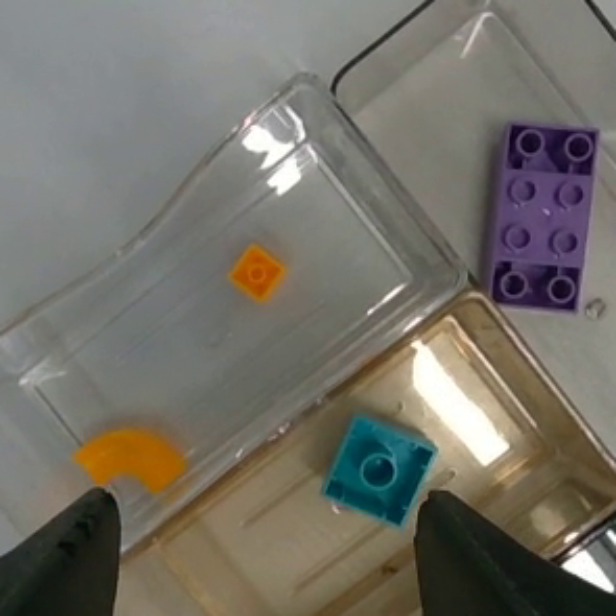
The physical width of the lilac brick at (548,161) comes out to 31 millimetres.
